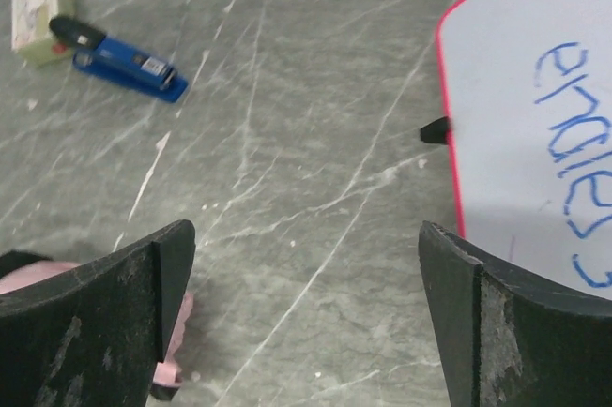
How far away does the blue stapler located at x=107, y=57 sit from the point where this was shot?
42.2 cm.
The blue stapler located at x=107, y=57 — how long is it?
14.7 cm.
